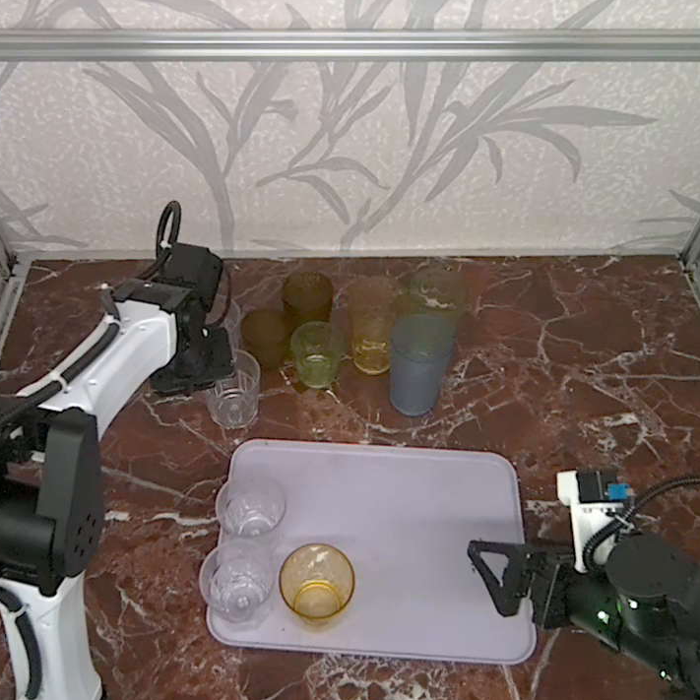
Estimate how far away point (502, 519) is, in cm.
95.7
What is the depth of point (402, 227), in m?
1.250
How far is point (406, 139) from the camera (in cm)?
112.1
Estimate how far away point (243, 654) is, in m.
0.831
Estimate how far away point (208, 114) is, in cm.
107.5
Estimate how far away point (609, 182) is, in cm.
118.0
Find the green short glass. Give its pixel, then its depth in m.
(318, 346), 1.072 m
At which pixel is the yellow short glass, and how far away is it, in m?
(318, 580), 0.869 m
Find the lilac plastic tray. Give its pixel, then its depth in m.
(403, 516), 0.967 m
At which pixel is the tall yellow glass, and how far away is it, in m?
(368, 304), 1.048 m
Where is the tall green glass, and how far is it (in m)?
(437, 280), 1.270 m
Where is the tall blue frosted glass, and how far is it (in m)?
(423, 341), 1.035 m
